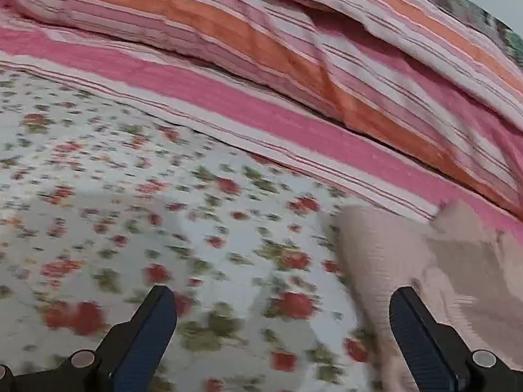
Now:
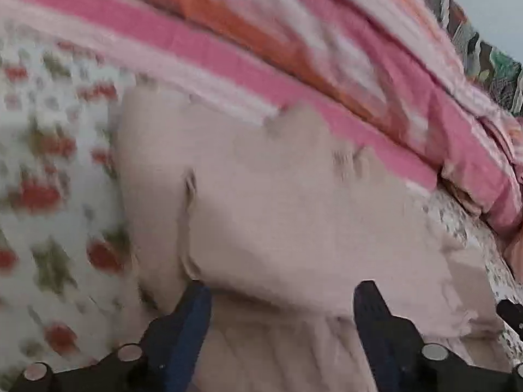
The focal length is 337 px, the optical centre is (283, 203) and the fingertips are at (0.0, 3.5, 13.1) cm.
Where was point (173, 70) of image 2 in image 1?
[350, 178]
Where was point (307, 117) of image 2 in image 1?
[464, 214]
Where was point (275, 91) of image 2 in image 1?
[432, 191]
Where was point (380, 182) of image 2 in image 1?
[519, 263]
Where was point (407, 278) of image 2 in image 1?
out of view
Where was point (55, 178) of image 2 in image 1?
[304, 287]
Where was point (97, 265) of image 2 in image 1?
[355, 358]
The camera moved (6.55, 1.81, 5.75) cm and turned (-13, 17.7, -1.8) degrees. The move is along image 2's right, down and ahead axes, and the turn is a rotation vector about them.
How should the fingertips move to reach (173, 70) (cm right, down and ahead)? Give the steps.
In image 1: (350, 178)
Lens distortion: too large to triangulate
Estimated depth ≈ 26.8 cm
Right of the camera ≈ -9.7 cm
Down from the camera ≈ -11.7 cm
Offset = (right, down, depth) − fingertips = (-9.7, -11.7, 26.8) − (0.0, 3.5, 13.1) = (-9.7, -15.2, 13.7) cm
Is that point where the fingertips would close? no
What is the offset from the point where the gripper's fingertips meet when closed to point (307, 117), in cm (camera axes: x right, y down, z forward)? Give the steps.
In image 1: (464, 214)
Lens distortion: too large to triangulate
Estimated depth ≈ 31.0 cm
Right of the camera ≈ 2.3 cm
Down from the camera ≈ -8.1 cm
Offset = (right, down, depth) − fingertips = (2.3, -8.1, 31.0) − (0.0, 3.5, 13.1) = (2.3, -11.6, 17.9) cm
Is that point where the fingertips would close? no
